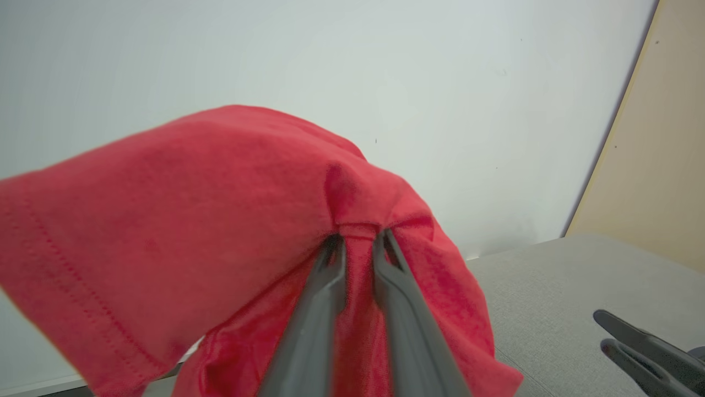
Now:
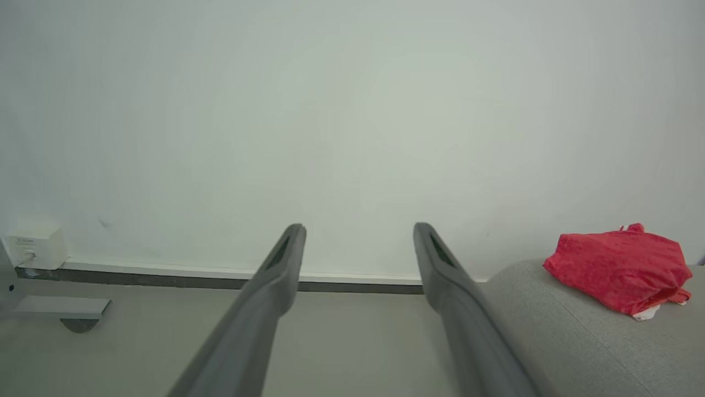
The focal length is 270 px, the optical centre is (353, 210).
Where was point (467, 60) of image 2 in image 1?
[338, 107]
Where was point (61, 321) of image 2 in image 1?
out of view
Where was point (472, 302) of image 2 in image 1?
on the gripper
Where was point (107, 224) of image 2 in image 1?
out of view
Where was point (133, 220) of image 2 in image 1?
out of view
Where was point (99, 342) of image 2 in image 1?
out of view
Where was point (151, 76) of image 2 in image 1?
out of view
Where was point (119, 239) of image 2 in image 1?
out of view
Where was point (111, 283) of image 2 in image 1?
out of view
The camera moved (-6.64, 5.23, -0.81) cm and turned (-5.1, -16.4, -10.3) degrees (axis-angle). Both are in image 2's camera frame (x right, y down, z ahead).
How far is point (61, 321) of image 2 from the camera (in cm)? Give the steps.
In image 1: out of view, so can't triangulate
Depth ≈ 54.1 cm
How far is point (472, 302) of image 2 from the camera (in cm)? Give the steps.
In image 1: it moves with the camera, so can't triangulate
Depth ≈ 7.0 cm
